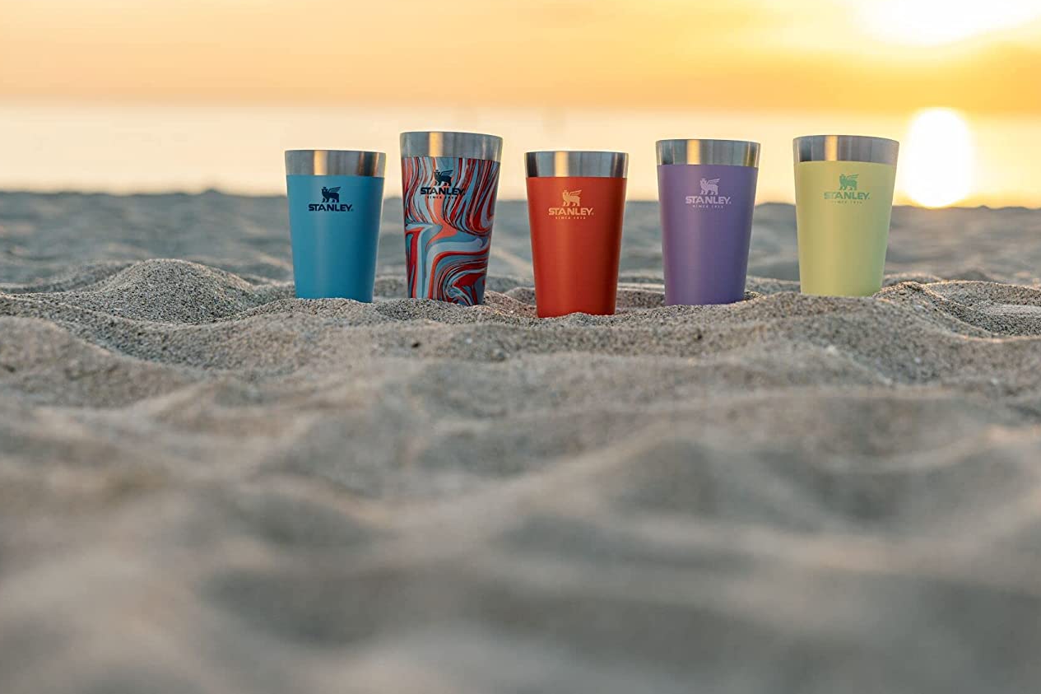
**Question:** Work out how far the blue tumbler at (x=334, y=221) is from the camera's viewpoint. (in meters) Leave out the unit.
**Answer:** 1.53

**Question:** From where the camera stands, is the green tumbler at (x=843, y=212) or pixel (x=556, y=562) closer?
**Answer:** pixel (x=556, y=562)

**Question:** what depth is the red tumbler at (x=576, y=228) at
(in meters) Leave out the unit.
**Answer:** 1.47

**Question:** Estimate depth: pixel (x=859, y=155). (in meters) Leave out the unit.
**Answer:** 1.46

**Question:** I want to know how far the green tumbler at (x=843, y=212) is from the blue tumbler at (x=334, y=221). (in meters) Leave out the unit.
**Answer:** 0.45

